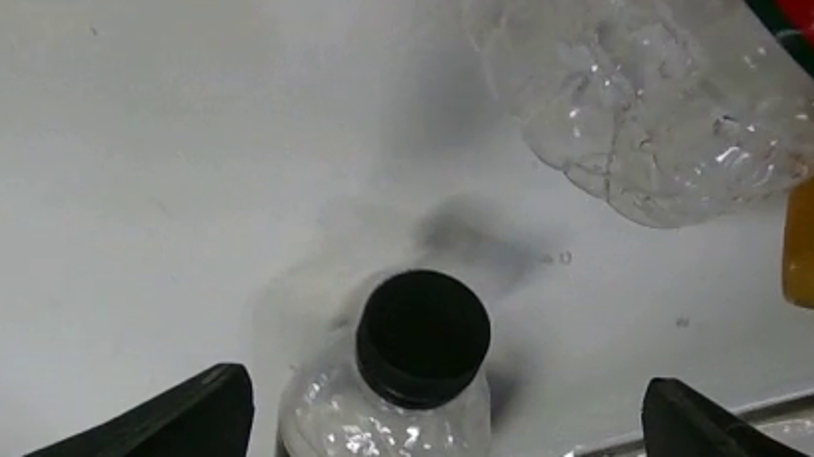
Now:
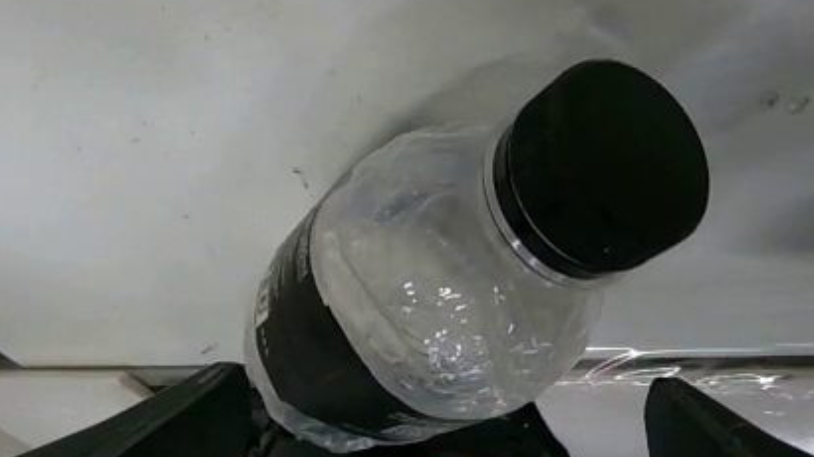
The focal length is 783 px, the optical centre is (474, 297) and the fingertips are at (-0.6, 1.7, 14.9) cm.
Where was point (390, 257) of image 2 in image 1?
[318, 422]
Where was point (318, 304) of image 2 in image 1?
out of view
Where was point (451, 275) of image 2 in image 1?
[352, 425]
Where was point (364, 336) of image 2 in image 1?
out of view
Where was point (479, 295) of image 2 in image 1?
[372, 434]
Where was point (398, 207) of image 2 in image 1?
[319, 388]
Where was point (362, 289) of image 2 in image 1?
[309, 446]
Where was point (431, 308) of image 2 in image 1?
[346, 449]
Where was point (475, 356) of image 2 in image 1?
out of view
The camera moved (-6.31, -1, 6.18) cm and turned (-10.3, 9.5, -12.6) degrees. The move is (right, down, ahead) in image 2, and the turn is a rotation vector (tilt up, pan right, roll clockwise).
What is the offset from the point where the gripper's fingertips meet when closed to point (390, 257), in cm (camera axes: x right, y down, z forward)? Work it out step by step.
In image 1: (318, 422)
Lens distortion: small
With the camera's turn undone = (318, 422) rotated by (10.3, -9.5, 12.6) degrees = (171, 231)
Parallax in x = 171 - 390 = -219 px
Pixels from centre = 171 - 474 = -303 px
Depth = (focal length * move right - pixels from centre * move ahead) / parallax = (783 * (-6.31) - (-303) * 6.18) / (-219) = (-4940.73 - (-1872.54)) / (-219) = -3068.19 / (-219) = 14.0 cm
Right of the camera = (x - centre x) * depth / focal length = (390 - 474) * 14.0 / 783 = -1.5 cm
Down from the camera = (y - centre y) * depth / focal length = (257 - 297) * 14.0 / 783 = -0.7 cm
Offset = (right, down, depth) - fingertips = (-1.5, -0.7, 14.0) - (-0.6, 1.7, 14.9) = (-0.9, -2.4, -0.9) cm
Would closing now pinch that exact spot? no
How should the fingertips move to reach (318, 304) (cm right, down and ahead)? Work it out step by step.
In image 1: out of view, so can't triangulate
Depth by eye: about 15.3 cm
Right of the camera = (x - centre x) * depth / focal length = (318 - 474) * 15.3 / 783 = -3.0 cm
Down from the camera = (y - centre y) * depth / focal length = (304 - 297) * 15.3 / 783 = 0.1 cm
Offset = (right, down, depth) - fingertips = (-3.0, 0.1, 15.3) - (-0.6, 1.7, 14.9) = (-2.4, -1.6, 0.4) cm
Would closing now pinch that exact spot? maybe
